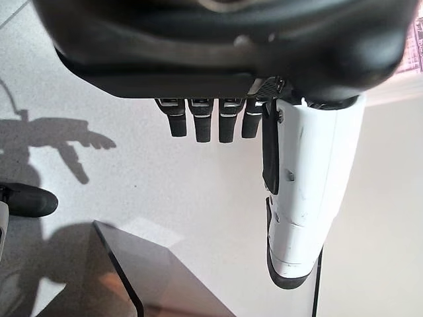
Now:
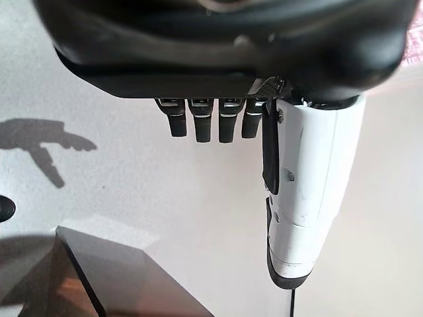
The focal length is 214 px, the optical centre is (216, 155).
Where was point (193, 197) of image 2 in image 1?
[216, 199]
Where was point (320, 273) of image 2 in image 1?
[345, 284]
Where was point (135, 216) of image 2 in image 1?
[162, 215]
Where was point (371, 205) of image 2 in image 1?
[403, 216]
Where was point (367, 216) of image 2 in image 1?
[399, 228]
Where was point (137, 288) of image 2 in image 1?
[167, 285]
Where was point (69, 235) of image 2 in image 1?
[104, 230]
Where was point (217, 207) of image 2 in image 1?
[240, 210]
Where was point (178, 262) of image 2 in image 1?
[201, 262]
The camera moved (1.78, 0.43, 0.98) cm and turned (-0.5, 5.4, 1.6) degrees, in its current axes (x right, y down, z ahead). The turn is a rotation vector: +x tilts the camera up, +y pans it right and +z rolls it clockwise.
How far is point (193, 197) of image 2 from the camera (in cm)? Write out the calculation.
Same point in image 1: (216, 199)
Lens distortion: small
Without the rotation = (216, 199) rotated by (0.5, -5.4, -1.6) degrees = (197, 198)
Disparity in x = 197 − 193 = 4 px, too small to triangulate
Depth by eye ≈ 85.1 cm
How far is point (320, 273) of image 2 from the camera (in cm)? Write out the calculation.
Same point in image 1: (345, 284)
Lens distortion: small
Without the rotation = (345, 284) rotated by (0.5, -5.4, -1.6) degrees = (322, 272)
Disparity in x = 322 − 320 = 2 px, too small to triangulate
Depth by eye ≈ 143.8 cm
